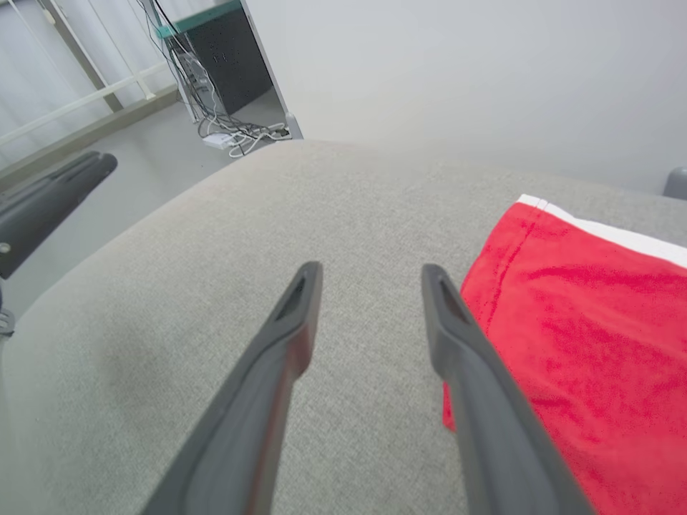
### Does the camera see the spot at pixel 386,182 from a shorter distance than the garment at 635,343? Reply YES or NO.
NO

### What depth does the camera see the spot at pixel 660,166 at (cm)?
about 46.6 cm

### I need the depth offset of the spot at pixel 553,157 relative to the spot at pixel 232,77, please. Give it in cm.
about -151.0 cm

